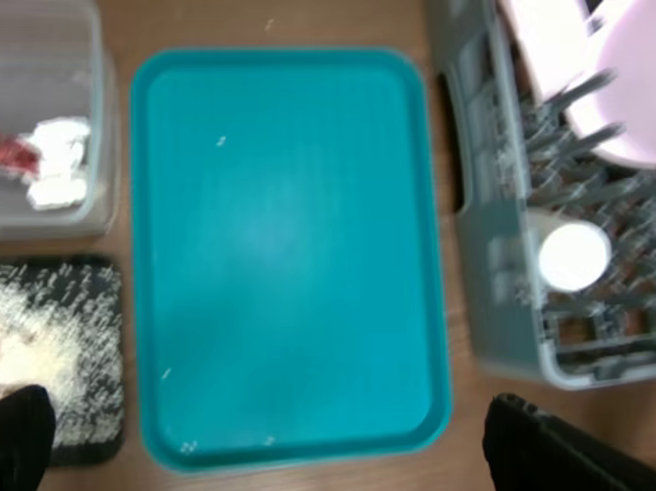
Query: is the teal tray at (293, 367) more right than the gripper fingers
True or false?
Result: True.
Query: How far is the teal tray beyond where the jaws currently end, along the gripper axis? Roughly is fine. Don't use digits.
Result: Twenty-eight centimetres.
